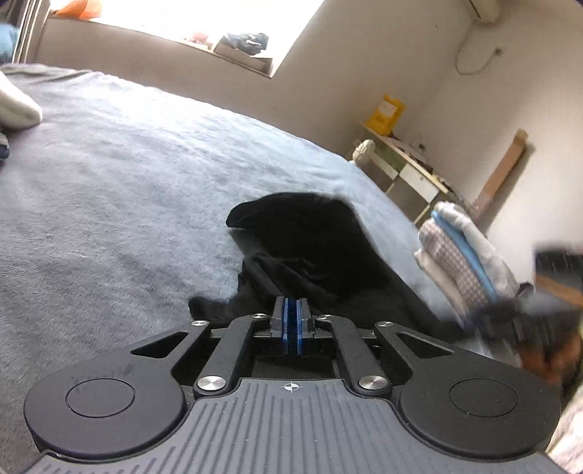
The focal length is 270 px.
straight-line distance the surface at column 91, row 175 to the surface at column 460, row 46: 2.480 m.
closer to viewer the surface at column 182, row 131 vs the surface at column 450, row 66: The surface at column 182, row 131.
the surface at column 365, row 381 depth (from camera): 0.063 m.
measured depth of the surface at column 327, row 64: 1.345 m.
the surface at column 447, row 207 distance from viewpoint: 0.582 m.
